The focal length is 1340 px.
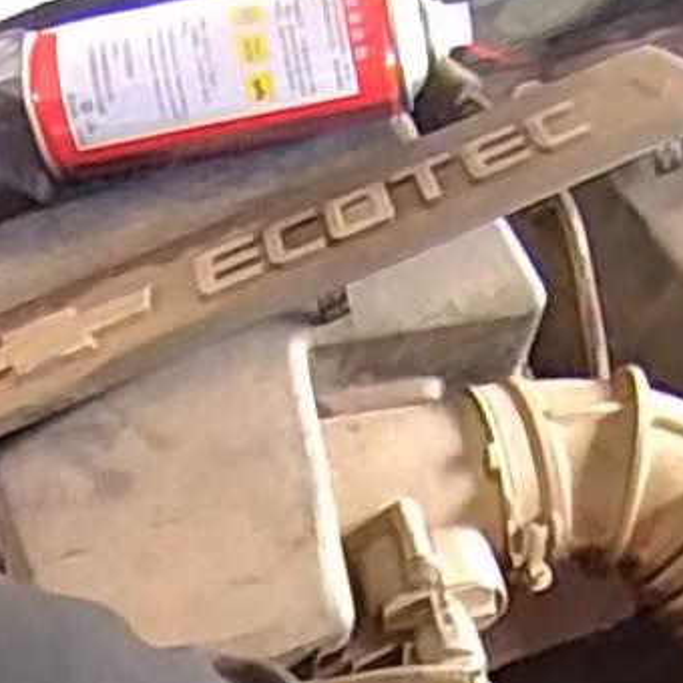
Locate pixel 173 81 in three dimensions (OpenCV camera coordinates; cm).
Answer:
(-6.9, -10.7, 55.2)

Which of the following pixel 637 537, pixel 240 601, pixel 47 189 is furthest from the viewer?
pixel 47 189

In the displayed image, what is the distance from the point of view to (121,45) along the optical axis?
0.552m

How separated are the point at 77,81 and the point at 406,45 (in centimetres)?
13.7

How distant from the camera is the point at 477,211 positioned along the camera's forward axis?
516mm

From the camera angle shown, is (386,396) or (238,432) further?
(386,396)

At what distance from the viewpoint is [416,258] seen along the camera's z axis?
0.508 metres

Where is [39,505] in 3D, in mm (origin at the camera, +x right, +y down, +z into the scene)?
(-107, 58, 468)

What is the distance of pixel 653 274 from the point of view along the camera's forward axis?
0.595 meters

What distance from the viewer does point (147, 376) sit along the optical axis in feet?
1.580

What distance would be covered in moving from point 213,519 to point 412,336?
0.351 feet

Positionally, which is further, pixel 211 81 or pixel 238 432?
pixel 211 81

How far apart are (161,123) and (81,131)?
0.110 feet

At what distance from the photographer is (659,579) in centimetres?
51.4

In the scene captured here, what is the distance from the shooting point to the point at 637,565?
514mm

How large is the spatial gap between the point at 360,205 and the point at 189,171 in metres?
0.090

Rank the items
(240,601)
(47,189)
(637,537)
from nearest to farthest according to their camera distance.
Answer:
(240,601), (637,537), (47,189)

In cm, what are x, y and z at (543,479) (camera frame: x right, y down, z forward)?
(7.5, 5.1, 50.5)

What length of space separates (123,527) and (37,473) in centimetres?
3.6

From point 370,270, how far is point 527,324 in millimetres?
70

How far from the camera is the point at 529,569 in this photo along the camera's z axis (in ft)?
1.664

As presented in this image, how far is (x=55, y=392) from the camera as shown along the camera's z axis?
0.474m

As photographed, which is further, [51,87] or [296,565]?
[51,87]
